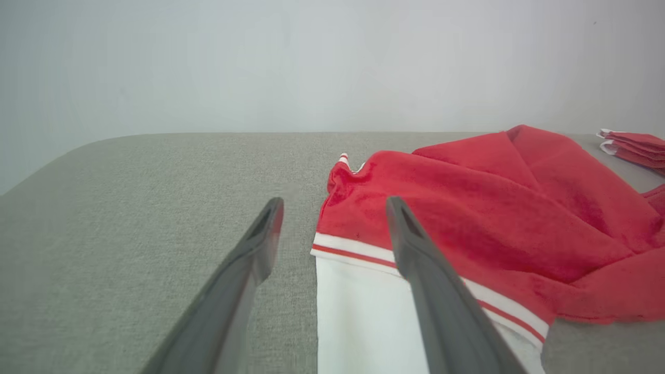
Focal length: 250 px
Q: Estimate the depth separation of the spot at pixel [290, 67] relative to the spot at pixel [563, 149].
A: 27.6 centimeters.
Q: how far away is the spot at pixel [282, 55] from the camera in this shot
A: 47.8 centimeters.
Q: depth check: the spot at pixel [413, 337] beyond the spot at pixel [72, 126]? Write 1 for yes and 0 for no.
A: 0
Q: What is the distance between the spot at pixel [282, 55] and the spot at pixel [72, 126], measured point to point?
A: 45.8 centimeters.
